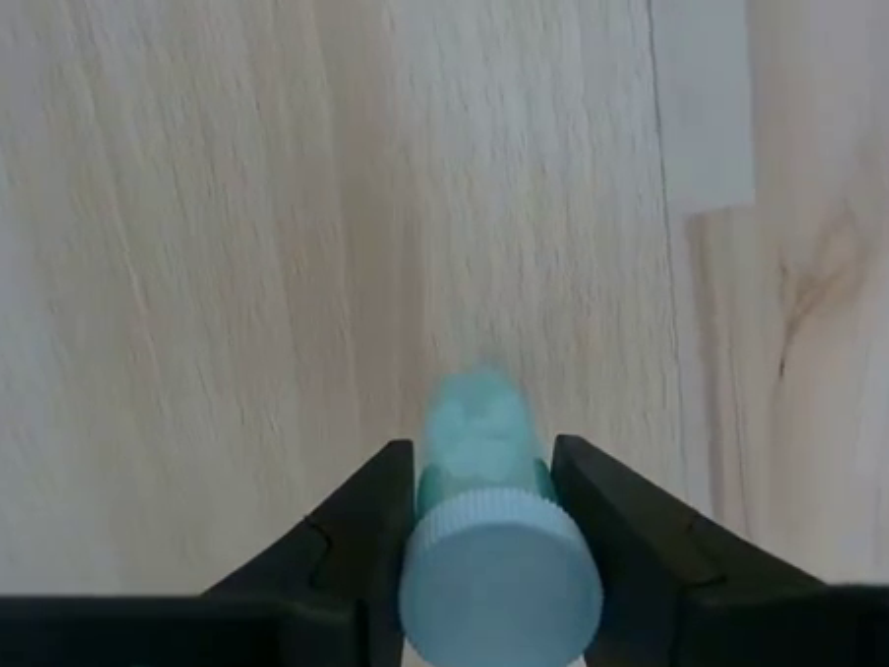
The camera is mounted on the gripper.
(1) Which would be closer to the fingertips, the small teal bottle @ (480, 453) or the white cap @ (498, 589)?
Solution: the small teal bottle
